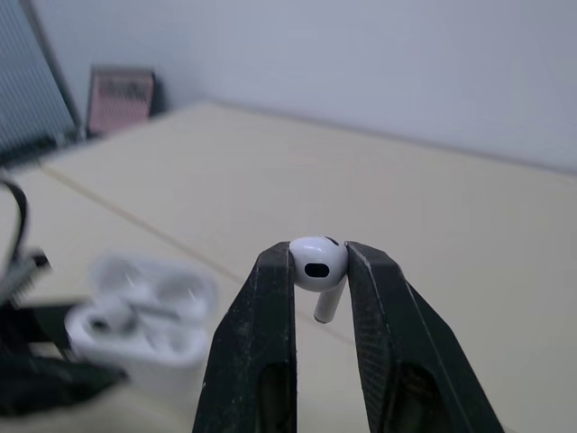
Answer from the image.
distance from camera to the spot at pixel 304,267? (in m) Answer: 0.092 m.
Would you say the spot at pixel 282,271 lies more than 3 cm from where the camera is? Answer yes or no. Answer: Yes.
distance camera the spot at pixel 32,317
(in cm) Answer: 16.9 cm.
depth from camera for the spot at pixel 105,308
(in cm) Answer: 14.3 cm.
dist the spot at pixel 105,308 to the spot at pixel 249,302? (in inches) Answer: 4.0 in.
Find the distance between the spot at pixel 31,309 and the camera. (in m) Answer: 0.170 m.
